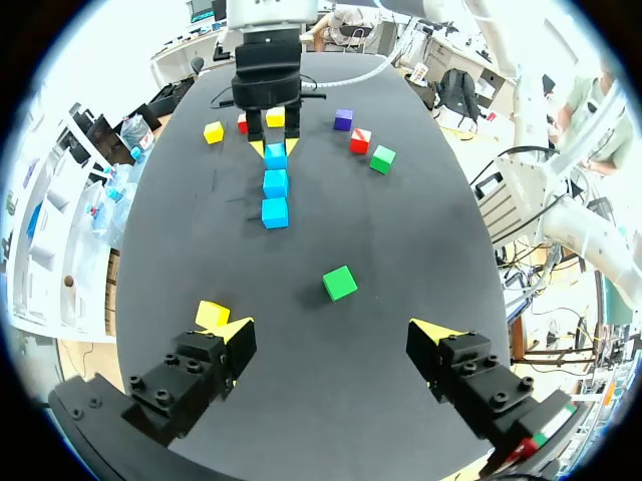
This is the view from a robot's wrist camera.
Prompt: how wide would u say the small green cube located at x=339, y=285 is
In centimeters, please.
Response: 3.1 cm

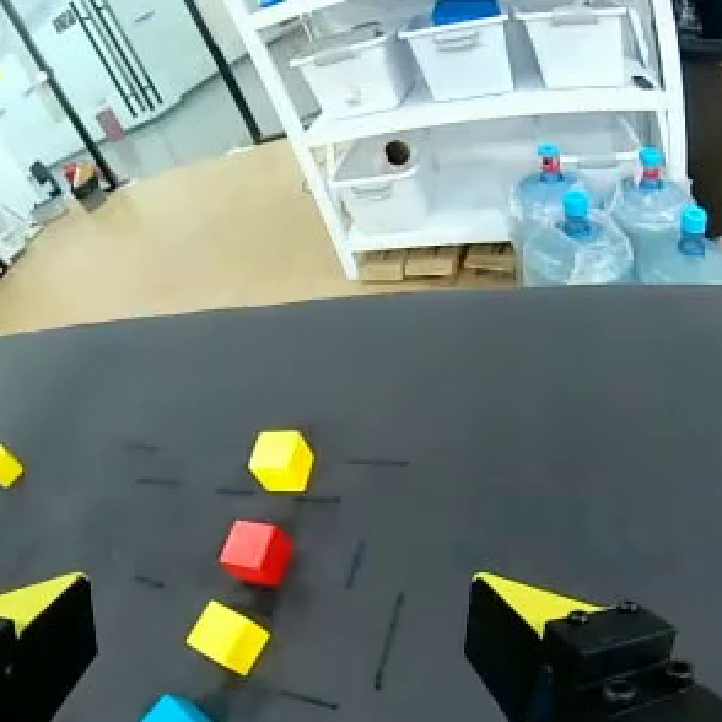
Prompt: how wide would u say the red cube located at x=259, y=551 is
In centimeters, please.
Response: 3.9 cm

